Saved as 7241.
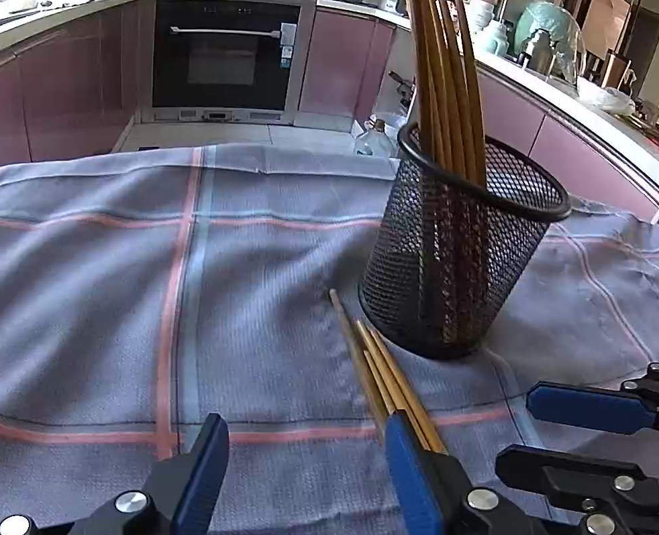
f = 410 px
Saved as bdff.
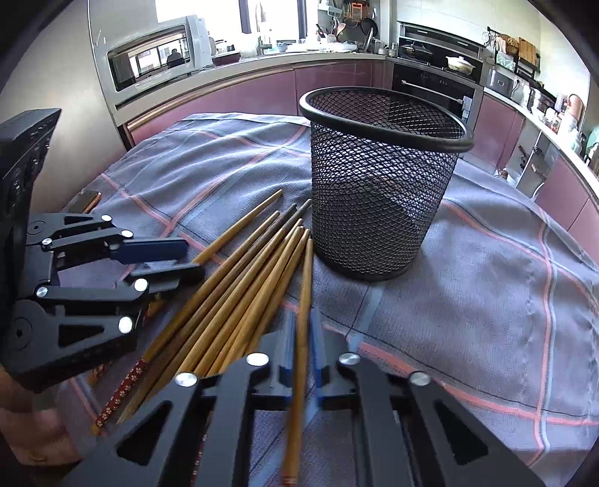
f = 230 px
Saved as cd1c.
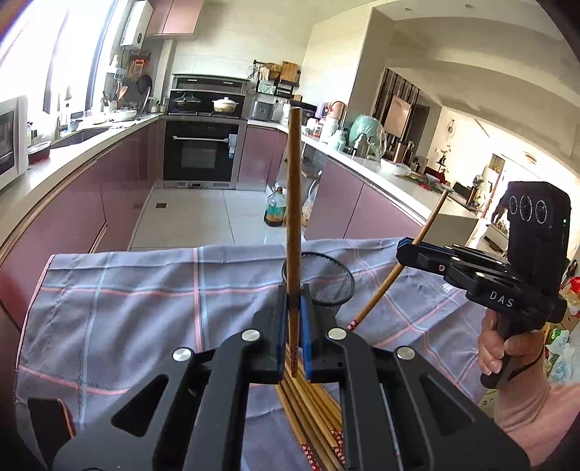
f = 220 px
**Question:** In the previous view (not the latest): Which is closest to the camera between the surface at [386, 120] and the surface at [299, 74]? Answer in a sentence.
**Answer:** It looks like the surface at [386, 120] is nearer.

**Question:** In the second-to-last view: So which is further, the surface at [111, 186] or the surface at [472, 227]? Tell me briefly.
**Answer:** Farther: the surface at [111, 186]

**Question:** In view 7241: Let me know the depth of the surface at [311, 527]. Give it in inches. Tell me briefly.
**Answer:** 5.1 in or so.

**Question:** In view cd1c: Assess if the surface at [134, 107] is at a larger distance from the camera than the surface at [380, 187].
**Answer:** Yes.

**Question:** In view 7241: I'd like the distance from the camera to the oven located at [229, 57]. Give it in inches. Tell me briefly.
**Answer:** Depth: 79.7 in.

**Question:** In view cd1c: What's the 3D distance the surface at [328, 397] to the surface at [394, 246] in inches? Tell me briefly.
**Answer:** ~18.2 in

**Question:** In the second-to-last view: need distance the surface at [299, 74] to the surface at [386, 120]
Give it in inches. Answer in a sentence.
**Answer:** I get 38.6 in.

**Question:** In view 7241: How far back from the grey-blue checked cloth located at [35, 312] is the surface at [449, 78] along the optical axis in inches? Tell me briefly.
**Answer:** About 1.1 in.

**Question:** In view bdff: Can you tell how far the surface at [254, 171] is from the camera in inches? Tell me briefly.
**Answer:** Depth: 8.5 in.

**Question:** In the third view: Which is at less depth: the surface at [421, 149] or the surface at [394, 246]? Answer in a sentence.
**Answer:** The closer one is the surface at [394, 246].

